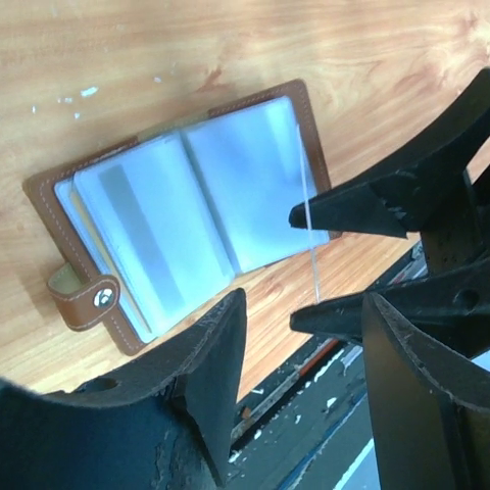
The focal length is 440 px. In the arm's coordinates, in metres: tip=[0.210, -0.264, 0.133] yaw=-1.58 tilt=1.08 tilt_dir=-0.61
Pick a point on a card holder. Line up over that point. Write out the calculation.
Card holder: at (85, 291)
Where the gripper would land: (139, 269)
Gap right in the picture ≈ -0.033 m
Gap up in the picture ≈ -0.005 m
Picture right, in the arm's axes = (cos(yaw), sin(yaw)) = (cos(-1.58), sin(-1.58)) = (-0.009, -1.000)
Picture up, in the arm's axes = (-sin(yaw), cos(yaw)) = (1.000, -0.009)
Move = gap right × picture right + gap up × picture up = -0.033 × (-0.009, -1.000) + (-0.005) × (1.000, -0.009) = (-0.005, 0.033) m
Target = tip + move = (0.210, -0.264) + (-0.005, 0.033) = (0.205, -0.231) m
Length of the move = √((-0.005)² + 0.033²) = 0.033 m
Lined up to begin with (within 0.02 m)? 0.033 ≥ 0.02, so no
